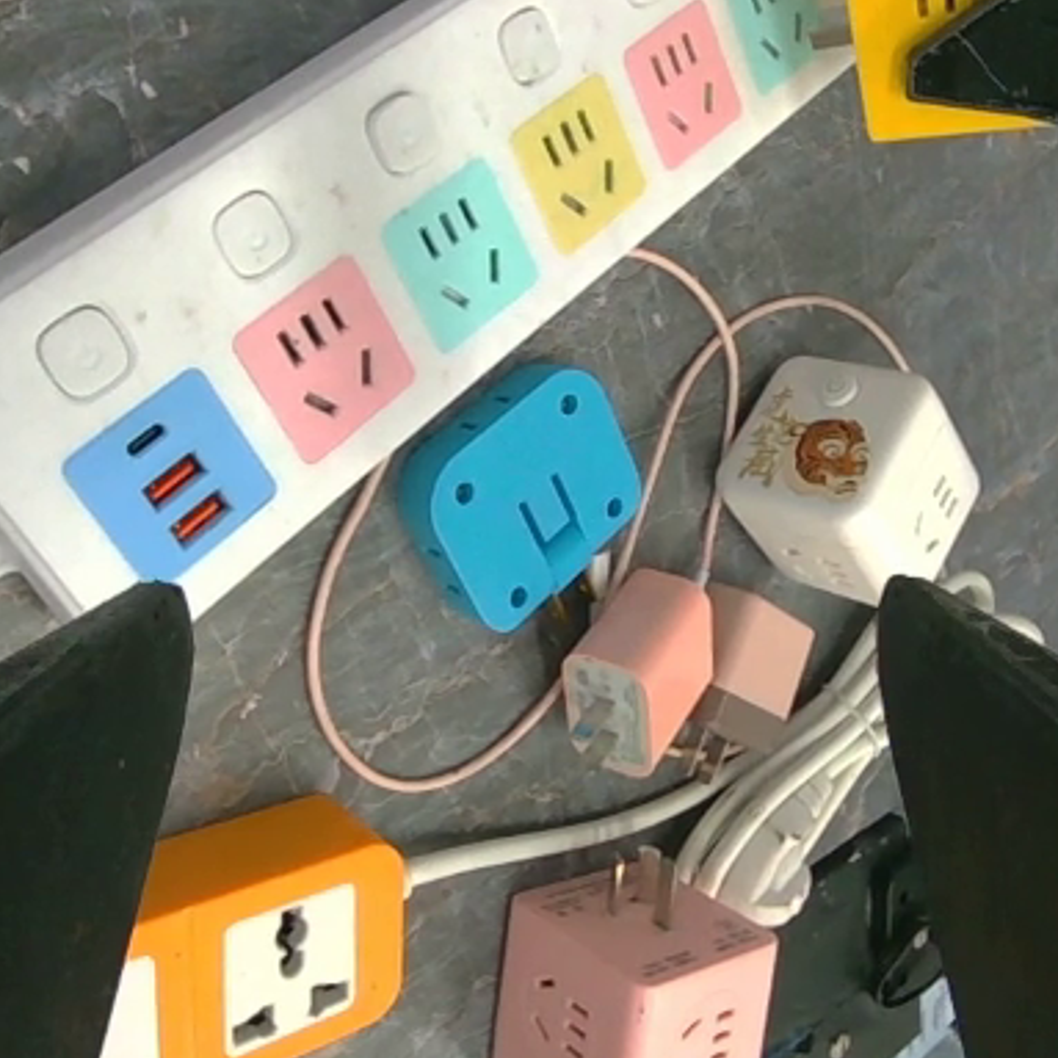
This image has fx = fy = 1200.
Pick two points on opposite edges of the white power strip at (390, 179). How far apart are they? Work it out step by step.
Real size ≈ 7.9 cm
Endpoints: (315, 58), (501, 356)
Size in pixels = √((501 − 315)² + (356 − 58)²) = 351 px
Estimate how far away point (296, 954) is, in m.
0.278
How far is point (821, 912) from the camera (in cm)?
46.9
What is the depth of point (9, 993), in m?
0.098
